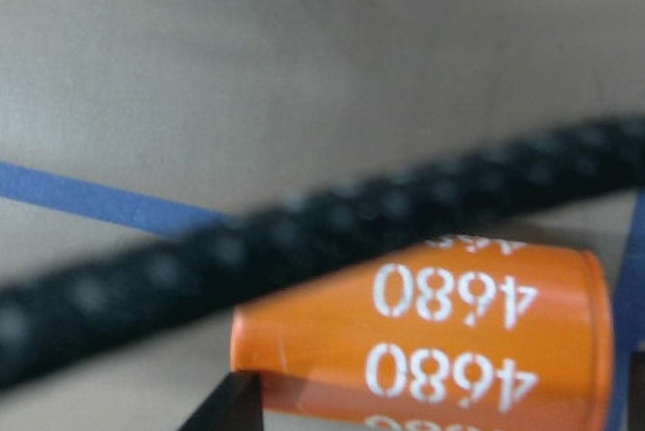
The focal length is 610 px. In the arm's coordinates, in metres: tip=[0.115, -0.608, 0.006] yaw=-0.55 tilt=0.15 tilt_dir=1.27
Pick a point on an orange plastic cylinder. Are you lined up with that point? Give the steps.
Orange plastic cylinder: pixel (425, 352)
Spot straight below the gripper: (436, 368)
Offset right in the picture ≈ -0.003 m
Offset up in the picture ≈ 0.012 m
Picture right, in the arm's axes = (cos(yaw), sin(yaw)) = (cos(-0.55), sin(-0.55)) = (0.853, -0.523)
Picture up, in the arm's axes = (-sin(yaw), cos(yaw)) = (0.523, 0.853)
Move = offset right · picture right + offset up · picture up = -0.003 · (0.853, -0.523) + 0.012 · (0.523, 0.853) = (0.004, 0.012) m
New position = tip + move = (0.115, -0.608) + (0.004, 0.012) = (0.119, -0.596) m
Length of the move = √(0.004² + 0.012²) = 0.013 m
Lined up (within 0.02 m)? 0.013 < 0.02, so yes
